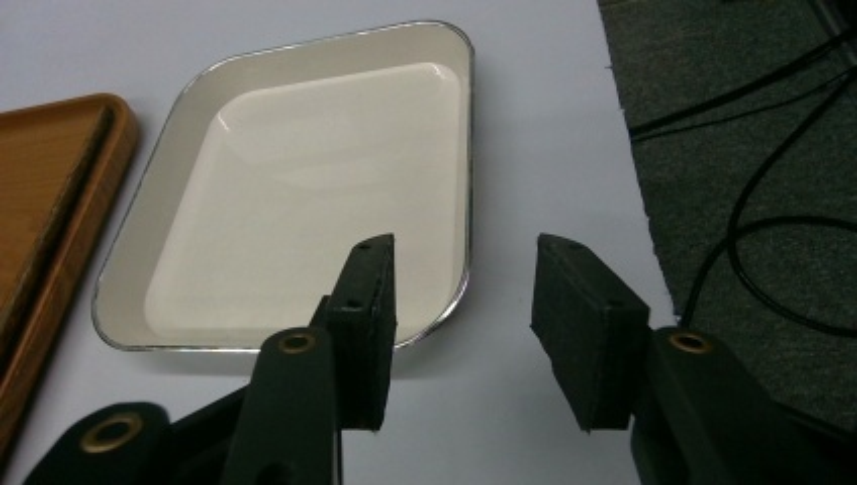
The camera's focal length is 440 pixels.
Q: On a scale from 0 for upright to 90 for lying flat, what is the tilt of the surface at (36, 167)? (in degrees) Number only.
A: 89
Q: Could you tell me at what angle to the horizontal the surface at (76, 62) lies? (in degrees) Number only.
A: 0
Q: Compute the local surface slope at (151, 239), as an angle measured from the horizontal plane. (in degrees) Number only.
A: 67
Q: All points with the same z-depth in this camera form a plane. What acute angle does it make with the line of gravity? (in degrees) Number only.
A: 60
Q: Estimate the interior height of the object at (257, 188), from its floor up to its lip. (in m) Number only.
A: 0.016
